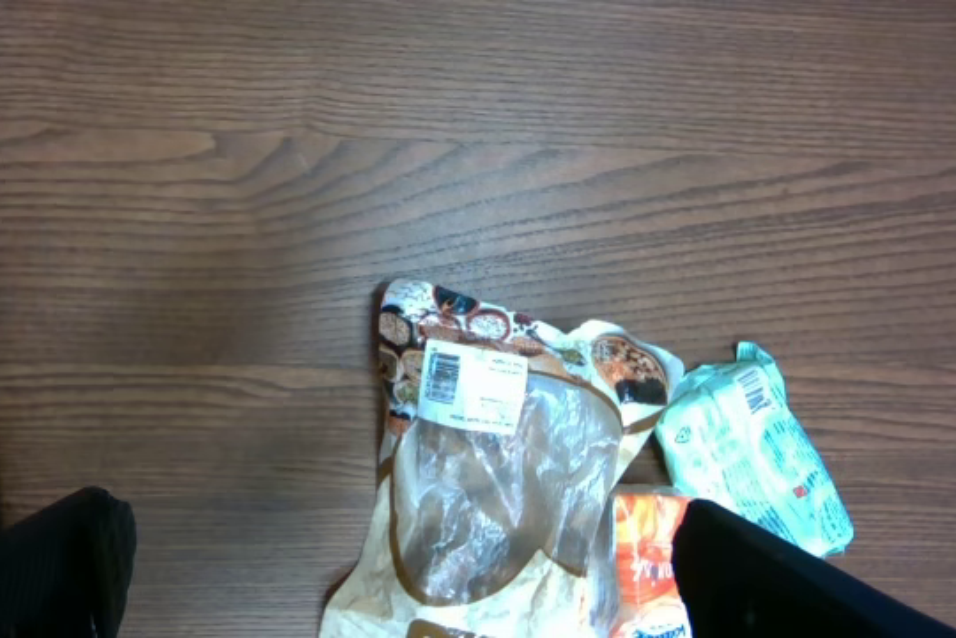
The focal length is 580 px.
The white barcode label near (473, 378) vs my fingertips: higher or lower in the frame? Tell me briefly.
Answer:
The white barcode label near (473, 378) is higher in the frame.
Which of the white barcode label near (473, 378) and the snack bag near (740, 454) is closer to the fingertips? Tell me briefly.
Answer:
The white barcode label is the nearer one.
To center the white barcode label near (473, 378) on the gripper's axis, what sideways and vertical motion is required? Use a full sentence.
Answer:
The gripper should go 3.5 cm to the right and 7.1 cm down.
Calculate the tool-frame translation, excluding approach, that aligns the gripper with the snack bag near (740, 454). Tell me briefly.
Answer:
It's 18.8 cm to the right and 13.2 cm down.
